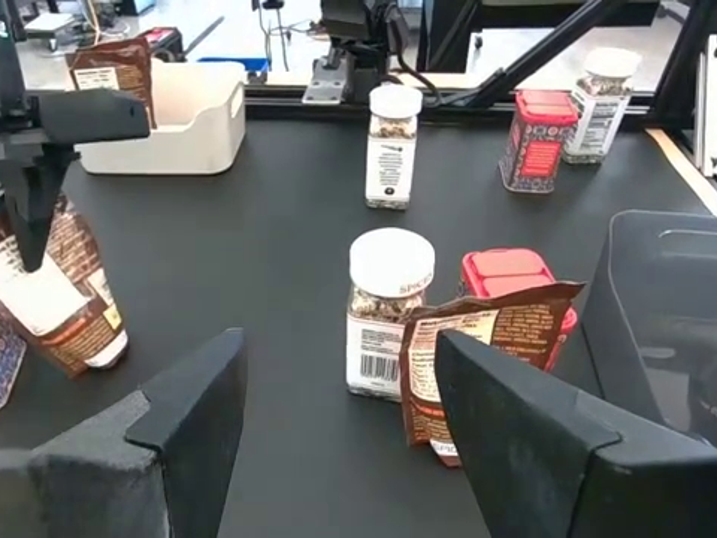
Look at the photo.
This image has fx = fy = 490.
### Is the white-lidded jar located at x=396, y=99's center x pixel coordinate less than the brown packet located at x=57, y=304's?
no

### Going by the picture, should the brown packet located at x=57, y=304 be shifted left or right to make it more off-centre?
left

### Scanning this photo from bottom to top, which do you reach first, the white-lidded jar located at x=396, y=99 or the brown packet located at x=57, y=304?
the brown packet

